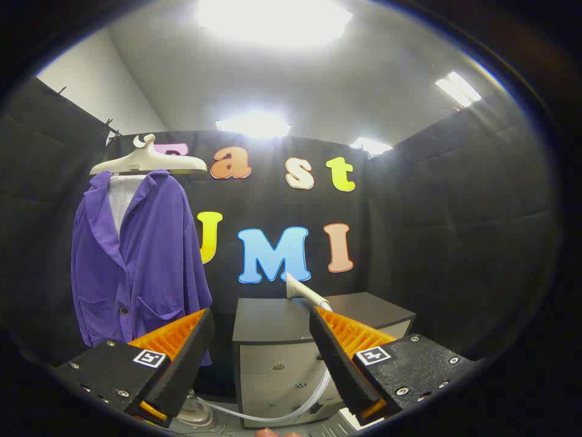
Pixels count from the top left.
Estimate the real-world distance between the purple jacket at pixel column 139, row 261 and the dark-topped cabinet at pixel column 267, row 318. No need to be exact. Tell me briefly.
I'd say 15 inches.
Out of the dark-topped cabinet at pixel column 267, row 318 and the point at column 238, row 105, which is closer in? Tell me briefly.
Should be the dark-topped cabinet at pixel column 267, row 318.
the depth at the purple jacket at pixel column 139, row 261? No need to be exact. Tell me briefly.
Depth: 13 inches.
